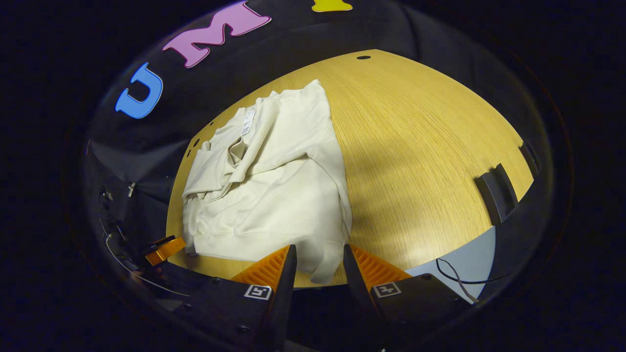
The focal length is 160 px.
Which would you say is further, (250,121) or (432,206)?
(250,121)

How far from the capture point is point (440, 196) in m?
0.137

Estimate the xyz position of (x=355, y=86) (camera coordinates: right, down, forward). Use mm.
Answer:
(99, -249, 295)

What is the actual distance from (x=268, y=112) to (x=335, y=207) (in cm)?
28.0

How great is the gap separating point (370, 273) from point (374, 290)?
28mm

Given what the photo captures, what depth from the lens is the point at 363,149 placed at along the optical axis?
21.0 cm

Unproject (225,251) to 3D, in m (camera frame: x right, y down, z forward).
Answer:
(-0.153, 0.140, 0.213)

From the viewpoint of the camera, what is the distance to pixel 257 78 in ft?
1.613

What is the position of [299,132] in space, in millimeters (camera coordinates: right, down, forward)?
(-25, -98, 271)

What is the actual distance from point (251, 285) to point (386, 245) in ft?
0.453

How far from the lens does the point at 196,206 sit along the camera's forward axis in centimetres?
31.0

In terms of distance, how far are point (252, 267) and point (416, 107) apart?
0.333 m

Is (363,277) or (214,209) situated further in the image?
(214,209)

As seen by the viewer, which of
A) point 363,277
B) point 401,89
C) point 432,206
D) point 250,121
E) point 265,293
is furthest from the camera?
point 250,121

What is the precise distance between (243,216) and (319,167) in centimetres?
15.1

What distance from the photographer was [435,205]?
13.6 cm

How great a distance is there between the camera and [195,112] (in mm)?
517

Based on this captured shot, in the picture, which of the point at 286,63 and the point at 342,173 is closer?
the point at 342,173

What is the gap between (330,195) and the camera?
0.183 metres

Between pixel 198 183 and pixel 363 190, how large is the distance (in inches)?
13.78

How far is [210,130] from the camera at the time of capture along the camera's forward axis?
564 mm

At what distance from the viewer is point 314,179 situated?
203mm

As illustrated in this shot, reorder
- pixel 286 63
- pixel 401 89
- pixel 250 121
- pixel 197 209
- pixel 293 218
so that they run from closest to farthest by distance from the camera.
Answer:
pixel 293 218 → pixel 401 89 → pixel 197 209 → pixel 250 121 → pixel 286 63
